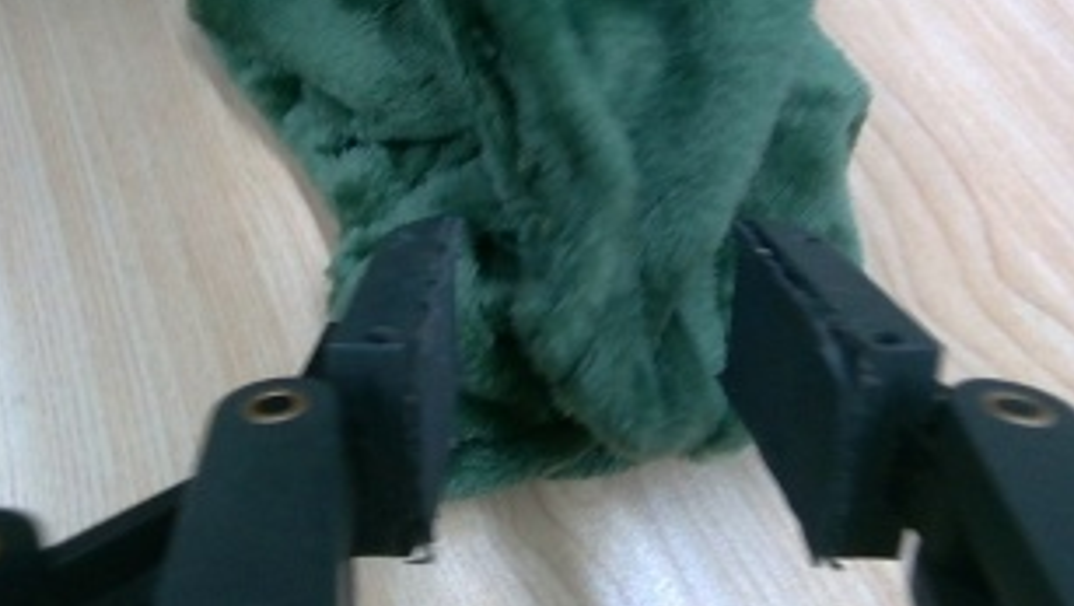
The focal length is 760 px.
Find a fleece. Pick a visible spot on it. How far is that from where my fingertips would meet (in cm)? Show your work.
Where the fingertips would meet: at (590, 271), depth ~ 11.2 cm
Fleece: at (533, 61), depth ~ 12.0 cm
Forward = object depth - fingertip depth = 12.0 - 11.2 = 0.8 cm
Right of the fingertips ~ -0.8 cm
Down from the fingertips ~ -3.3 cm
Straight-line distance = sqrt(forward**2 + right**2 + down**2) = sqrt(0.8**2 + (-0.8)**2 + (-3.3)**2) = 3.5 cm
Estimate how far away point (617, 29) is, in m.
0.122
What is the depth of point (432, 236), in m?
0.101
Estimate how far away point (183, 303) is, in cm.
16.4
